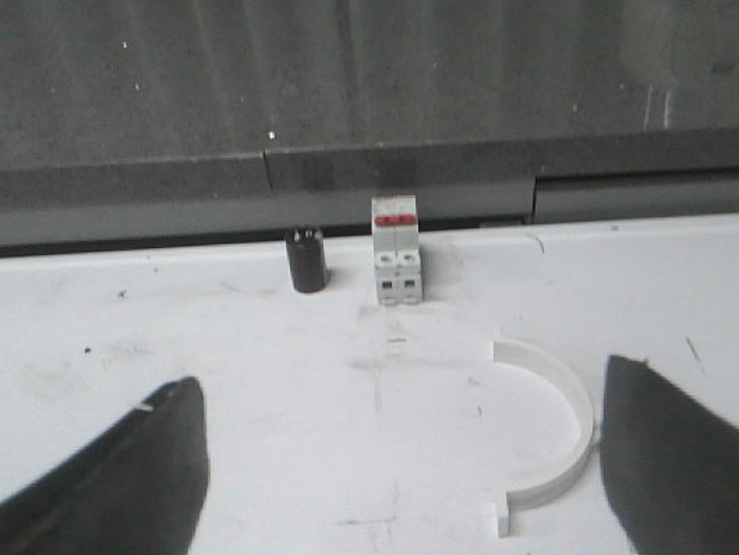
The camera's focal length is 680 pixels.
the dark cylinder at (303, 239) horizontal offset from tool tip: left by 78 millimetres
the breaker at (395, 218) horizontal offset from tool tip: left by 6 millimetres
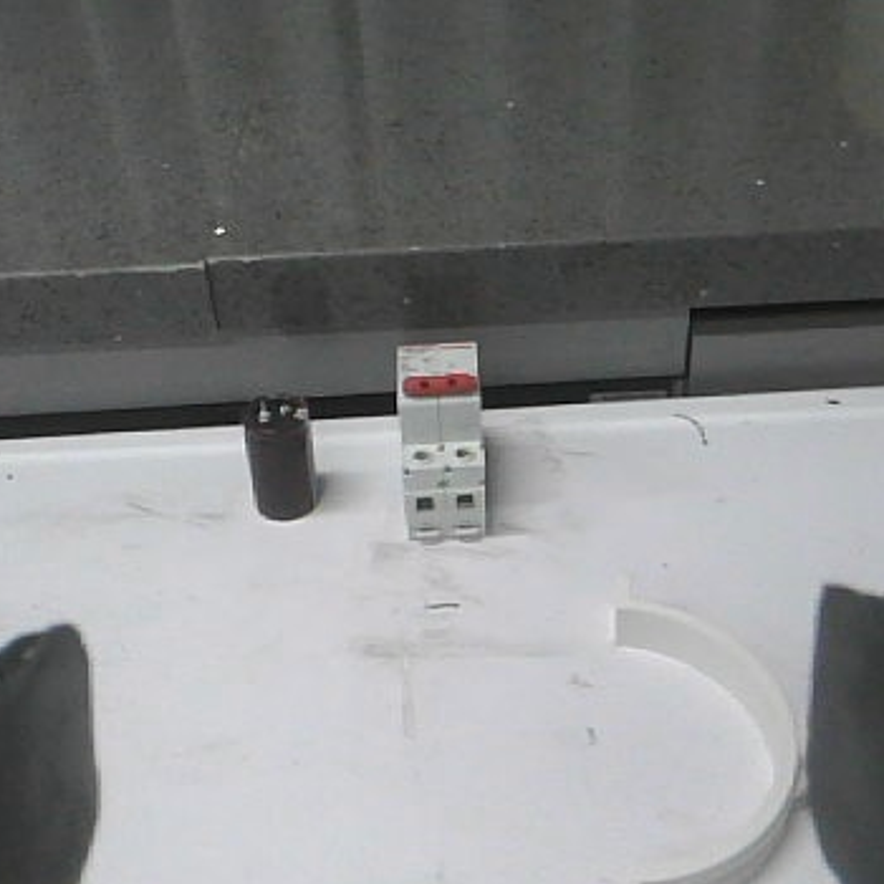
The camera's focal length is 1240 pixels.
the breaker at (435, 395) horizontal offset from tool tip: left by 6 millimetres
the dark cylinder at (274, 420) horizontal offset from tool tip: left by 76 millimetres
